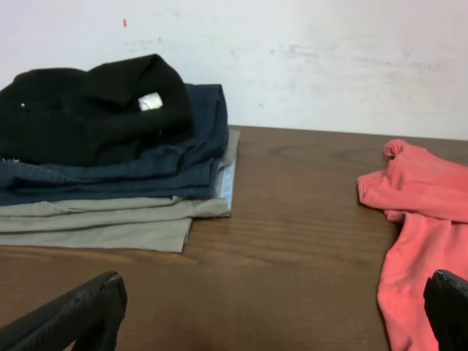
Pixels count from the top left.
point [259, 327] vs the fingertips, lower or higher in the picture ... Lower.
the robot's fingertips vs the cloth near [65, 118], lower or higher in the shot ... Lower.
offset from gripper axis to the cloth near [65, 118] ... 24.5 cm left, 2.8 cm down.
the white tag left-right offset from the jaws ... 16.8 cm left.
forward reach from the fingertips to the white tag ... 34.7 cm.
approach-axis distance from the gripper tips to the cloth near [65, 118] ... 28.4 cm.
